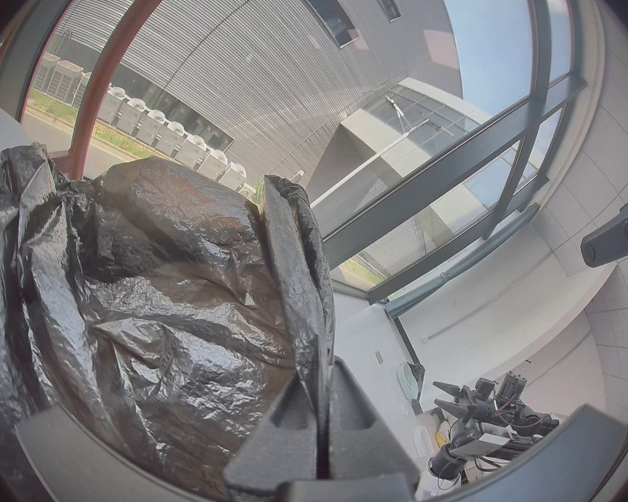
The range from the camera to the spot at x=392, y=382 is 148.5 cm.
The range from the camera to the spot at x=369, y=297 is 230.0 cm.
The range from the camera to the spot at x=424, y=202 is 84.4 cm.
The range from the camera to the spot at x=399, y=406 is 129.2 cm.
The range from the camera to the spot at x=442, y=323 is 248.8 cm.
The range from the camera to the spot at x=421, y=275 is 209.1 cm.
